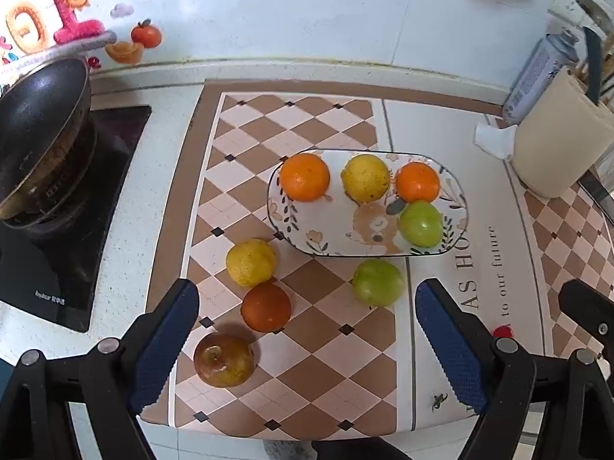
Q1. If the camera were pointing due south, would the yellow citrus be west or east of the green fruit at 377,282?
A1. east

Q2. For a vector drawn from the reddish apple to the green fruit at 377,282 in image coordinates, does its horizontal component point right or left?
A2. right

